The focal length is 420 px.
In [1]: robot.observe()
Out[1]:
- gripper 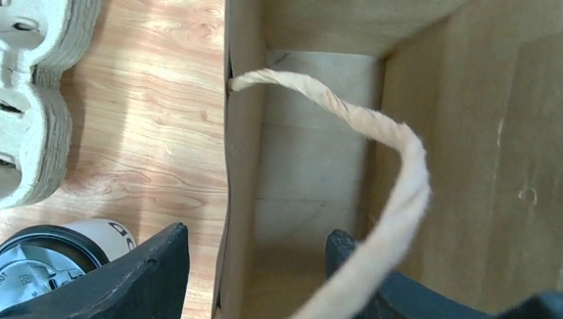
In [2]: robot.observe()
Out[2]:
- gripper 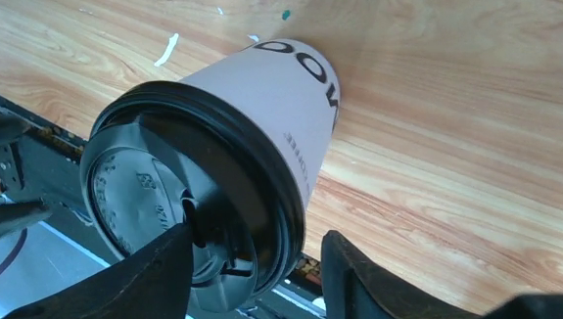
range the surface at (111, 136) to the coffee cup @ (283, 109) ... 61 mm
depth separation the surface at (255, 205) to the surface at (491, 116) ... 68 mm
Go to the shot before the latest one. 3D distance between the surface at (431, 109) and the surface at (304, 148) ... 150 mm
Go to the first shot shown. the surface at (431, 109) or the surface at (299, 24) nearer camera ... The surface at (431, 109)
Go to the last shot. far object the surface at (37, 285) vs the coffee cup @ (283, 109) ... The surface at (37, 285)
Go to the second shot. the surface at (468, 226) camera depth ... 226 mm
